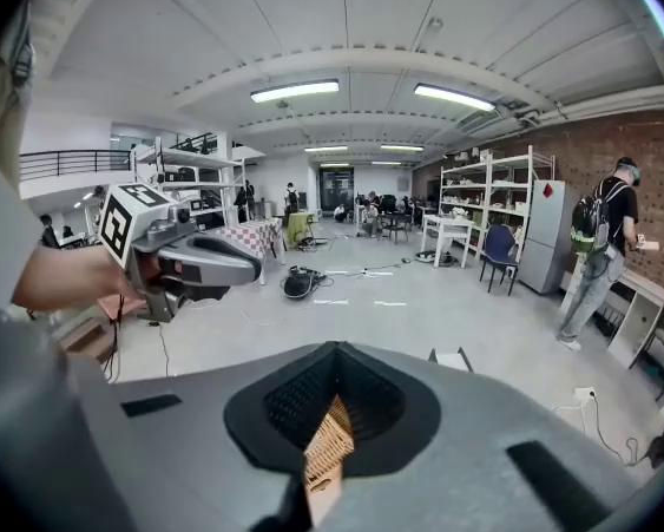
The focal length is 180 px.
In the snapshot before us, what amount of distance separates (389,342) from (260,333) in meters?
1.127

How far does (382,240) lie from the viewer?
4.420 m

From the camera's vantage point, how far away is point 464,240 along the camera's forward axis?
11.465ft

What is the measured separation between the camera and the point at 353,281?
2.396 meters

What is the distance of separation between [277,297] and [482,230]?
12.375 ft

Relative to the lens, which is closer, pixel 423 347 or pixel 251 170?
pixel 423 347

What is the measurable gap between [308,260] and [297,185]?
336.8cm

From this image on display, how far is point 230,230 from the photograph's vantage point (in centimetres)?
207.6

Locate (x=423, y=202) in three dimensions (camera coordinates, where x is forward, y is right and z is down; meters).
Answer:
(5.169, 3.015, -2.067)

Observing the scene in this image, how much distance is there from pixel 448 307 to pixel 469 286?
73.0 cm

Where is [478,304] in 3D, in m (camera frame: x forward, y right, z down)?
(1.676, 1.678, 0.475)

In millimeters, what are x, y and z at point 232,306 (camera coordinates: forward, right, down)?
(1874, -1131, 468)

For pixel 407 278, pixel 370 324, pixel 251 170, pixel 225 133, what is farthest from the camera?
pixel 251 170

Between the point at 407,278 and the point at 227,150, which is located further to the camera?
the point at 227,150

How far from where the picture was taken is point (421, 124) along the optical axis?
2.948 meters

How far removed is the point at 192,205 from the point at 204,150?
632.4 cm

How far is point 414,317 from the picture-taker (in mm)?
1627

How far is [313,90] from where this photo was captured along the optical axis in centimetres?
167.6

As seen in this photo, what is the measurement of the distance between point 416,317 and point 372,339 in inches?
21.61

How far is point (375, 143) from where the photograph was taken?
4.578 m

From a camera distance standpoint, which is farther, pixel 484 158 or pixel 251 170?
pixel 251 170

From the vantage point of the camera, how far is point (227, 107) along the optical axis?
2.297 meters

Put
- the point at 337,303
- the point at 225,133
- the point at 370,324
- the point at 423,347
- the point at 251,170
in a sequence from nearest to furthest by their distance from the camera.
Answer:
1. the point at 423,347
2. the point at 370,324
3. the point at 337,303
4. the point at 225,133
5. the point at 251,170
